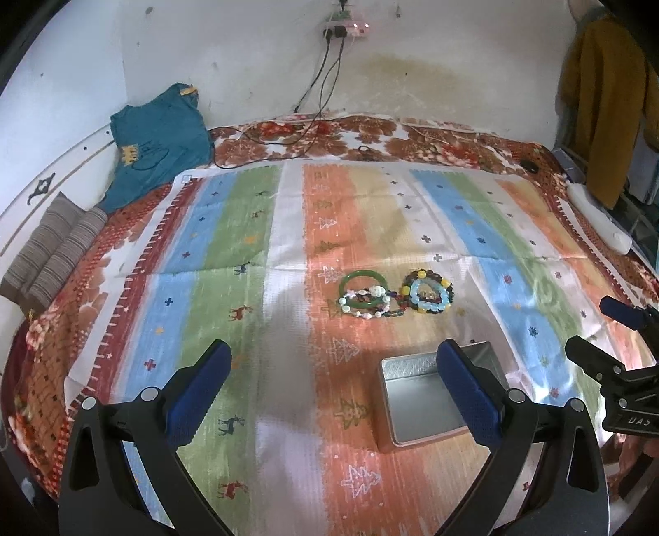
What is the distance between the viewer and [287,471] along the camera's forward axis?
0.199 m

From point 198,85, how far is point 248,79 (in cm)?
22.7

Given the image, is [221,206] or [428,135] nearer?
[221,206]

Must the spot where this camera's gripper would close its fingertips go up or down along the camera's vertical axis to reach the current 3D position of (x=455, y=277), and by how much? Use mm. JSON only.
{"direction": "up", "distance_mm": 26}

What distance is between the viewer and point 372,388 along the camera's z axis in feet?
0.912

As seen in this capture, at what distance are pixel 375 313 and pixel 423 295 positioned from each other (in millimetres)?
88

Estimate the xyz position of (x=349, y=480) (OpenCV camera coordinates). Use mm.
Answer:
(16, 216, 196)

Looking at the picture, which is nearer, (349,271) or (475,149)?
(349,271)

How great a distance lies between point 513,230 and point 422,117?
66.2cm

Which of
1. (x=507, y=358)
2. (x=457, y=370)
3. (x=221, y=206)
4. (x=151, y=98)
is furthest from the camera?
(x=151, y=98)

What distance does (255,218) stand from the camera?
49.9cm

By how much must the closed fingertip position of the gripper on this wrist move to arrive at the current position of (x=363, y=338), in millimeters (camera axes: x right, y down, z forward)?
(39, 55, 200)

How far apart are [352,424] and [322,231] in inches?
13.53

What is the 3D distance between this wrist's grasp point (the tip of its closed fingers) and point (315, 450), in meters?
0.179

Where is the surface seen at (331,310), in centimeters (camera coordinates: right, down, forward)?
(-0.3, 5.5, 36.0)

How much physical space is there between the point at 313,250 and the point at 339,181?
0.864 feet

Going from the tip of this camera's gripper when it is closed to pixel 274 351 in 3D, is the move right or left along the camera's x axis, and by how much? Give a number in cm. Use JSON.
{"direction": "left", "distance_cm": 7.6}

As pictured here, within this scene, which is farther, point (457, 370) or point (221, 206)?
point (221, 206)

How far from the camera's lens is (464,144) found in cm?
81.7

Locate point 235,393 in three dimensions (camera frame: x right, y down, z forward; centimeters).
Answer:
(-11.8, 14.5, 26.1)

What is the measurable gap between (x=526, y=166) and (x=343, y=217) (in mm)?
928

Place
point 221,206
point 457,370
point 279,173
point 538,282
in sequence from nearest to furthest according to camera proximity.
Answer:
point 457,370, point 538,282, point 221,206, point 279,173

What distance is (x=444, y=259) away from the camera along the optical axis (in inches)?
16.91

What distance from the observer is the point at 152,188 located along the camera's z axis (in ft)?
1.987

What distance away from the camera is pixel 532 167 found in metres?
0.783

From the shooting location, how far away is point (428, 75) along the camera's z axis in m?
0.739

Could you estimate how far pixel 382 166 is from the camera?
2.304ft
